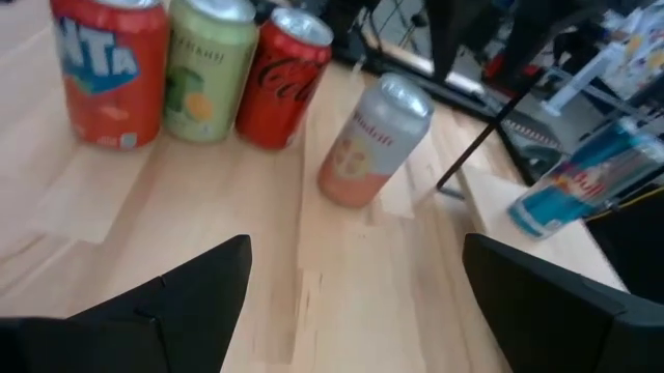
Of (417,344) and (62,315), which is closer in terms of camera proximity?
(62,315)

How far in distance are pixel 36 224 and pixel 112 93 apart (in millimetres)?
99

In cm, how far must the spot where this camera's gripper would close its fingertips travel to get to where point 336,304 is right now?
17.8

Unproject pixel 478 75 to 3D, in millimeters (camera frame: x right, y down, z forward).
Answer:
(1590, -1218, 3559)

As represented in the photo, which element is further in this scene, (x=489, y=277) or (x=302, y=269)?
(x=302, y=269)

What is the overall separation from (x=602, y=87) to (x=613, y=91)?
16.9 centimetres

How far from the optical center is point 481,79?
137.84 inches

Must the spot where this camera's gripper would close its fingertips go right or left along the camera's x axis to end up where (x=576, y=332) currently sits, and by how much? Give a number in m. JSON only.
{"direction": "right", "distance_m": 0.037}

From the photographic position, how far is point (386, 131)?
0.908ft

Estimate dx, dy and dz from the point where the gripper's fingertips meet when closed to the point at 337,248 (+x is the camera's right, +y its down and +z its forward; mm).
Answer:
(-3, 35, 198)

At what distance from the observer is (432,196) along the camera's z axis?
425 millimetres

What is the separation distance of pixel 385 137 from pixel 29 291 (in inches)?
10.14

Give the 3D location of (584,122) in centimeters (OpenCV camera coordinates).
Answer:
(297.2, -77.7, 387.5)

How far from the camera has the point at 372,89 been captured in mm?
282

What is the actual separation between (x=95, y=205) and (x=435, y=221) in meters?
0.33

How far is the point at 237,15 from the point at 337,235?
0.662 feet

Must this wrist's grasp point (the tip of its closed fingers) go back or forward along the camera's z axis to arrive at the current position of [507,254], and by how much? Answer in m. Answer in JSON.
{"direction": "back", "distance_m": 0.023}

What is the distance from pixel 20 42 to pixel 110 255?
0.24m

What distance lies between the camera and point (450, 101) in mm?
628

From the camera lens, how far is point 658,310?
0.196 feet

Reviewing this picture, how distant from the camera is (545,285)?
0.07 metres

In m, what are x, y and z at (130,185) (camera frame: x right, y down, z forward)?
(-0.155, -0.003, 0.260)

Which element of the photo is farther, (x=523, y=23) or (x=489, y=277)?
(x=523, y=23)

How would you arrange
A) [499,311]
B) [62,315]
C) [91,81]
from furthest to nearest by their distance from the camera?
1. [91,81]
2. [62,315]
3. [499,311]

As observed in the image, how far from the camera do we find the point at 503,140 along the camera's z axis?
628 millimetres

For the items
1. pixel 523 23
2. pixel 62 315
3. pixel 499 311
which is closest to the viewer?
pixel 499 311

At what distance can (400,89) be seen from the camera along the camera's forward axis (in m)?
0.29
